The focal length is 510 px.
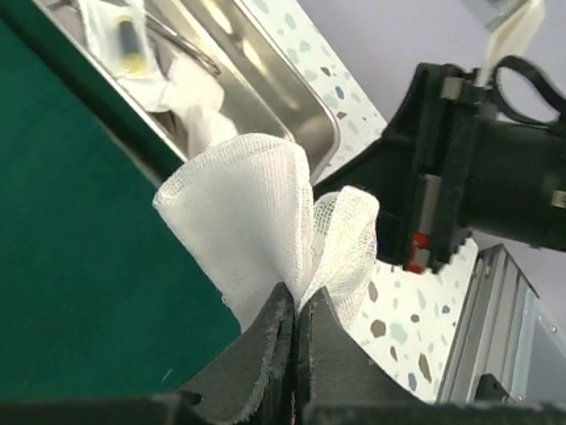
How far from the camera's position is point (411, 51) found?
0.564m

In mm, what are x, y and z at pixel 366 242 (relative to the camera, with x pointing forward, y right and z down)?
(153, 25, 9)

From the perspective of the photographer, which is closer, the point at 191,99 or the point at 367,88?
the point at 191,99

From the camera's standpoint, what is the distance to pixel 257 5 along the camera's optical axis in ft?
1.648

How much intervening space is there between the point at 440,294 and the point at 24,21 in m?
0.432

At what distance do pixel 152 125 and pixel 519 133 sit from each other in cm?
21.0

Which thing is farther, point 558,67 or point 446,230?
point 558,67

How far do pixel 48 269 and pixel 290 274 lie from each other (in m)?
0.199

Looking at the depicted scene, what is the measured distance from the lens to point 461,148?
224mm

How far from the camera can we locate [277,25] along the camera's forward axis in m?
0.512

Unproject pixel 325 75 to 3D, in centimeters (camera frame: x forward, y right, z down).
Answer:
(53.6, 4.5, -14.4)

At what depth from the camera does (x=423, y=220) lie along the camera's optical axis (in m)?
0.239

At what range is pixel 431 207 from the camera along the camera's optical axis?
23.6cm

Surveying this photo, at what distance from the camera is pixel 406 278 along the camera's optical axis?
1.639 feet

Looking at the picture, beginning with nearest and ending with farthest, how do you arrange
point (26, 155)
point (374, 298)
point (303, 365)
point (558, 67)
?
point (303, 365)
point (26, 155)
point (374, 298)
point (558, 67)

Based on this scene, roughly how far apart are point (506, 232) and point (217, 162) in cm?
15.1

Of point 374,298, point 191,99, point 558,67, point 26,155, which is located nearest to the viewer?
point 26,155

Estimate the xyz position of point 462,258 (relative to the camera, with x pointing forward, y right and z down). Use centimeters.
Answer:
(58.8, 21.2, 5.4)

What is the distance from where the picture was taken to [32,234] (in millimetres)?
287

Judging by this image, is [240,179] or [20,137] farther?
[20,137]

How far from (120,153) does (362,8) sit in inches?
13.80

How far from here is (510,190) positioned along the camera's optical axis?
22.2 centimetres
